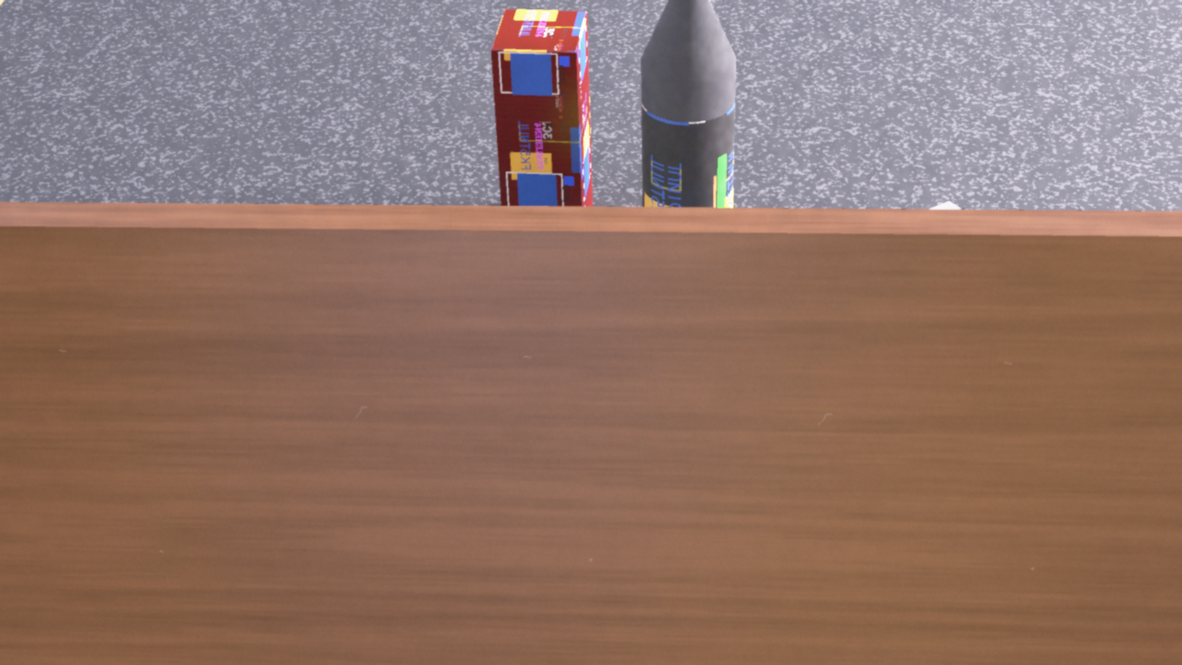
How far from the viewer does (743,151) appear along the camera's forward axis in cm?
167.8

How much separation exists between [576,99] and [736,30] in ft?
1.526

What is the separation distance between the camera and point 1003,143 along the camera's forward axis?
167.8cm

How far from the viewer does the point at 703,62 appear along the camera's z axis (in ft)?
4.593

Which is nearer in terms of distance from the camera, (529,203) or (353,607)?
(353,607)

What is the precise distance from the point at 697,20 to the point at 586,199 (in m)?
0.228

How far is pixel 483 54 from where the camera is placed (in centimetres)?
185.0

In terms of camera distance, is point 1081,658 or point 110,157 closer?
point 1081,658

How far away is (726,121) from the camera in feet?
4.720

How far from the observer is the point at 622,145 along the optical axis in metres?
1.694

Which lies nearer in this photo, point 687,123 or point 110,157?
point 687,123

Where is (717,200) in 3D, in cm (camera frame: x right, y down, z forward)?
(10.4, -10.8, 147.6)

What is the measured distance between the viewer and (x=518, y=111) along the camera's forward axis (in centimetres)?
147.7

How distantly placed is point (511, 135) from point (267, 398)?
68.8 cm

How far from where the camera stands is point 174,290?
2.637 ft

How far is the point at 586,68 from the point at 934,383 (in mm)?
764

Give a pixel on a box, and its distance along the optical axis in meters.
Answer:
[543, 108], 1.473 meters

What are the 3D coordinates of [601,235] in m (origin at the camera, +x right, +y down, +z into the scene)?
(0.005, -0.042, 0.773)
